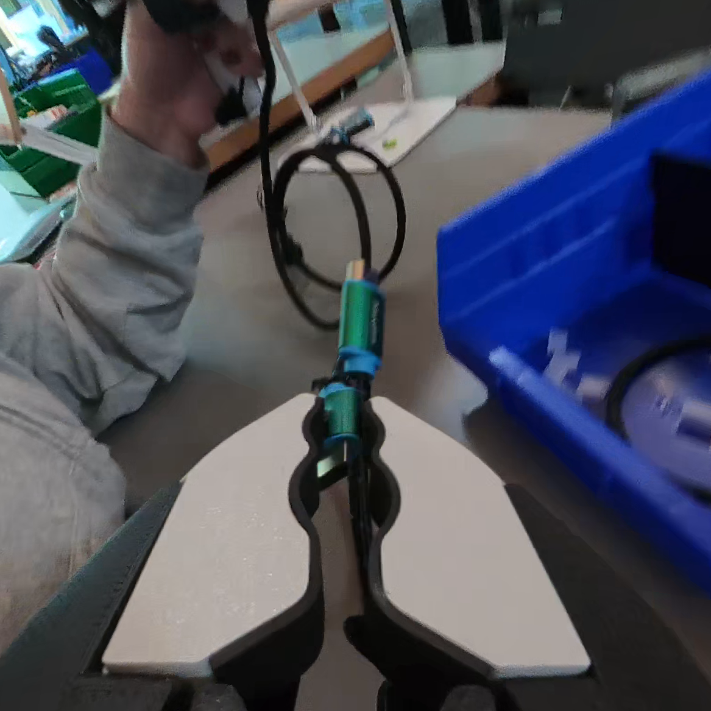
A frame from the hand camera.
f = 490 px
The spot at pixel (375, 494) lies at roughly 98 millimeters from the camera.
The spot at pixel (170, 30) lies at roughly 291 millimeters from the camera.
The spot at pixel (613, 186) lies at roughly 307 millimeters from the camera.
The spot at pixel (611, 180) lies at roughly 304 millimeters from the camera.
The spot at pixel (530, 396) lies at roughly 241 millimeters from the camera.
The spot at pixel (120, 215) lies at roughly 372 millimeters from the camera.
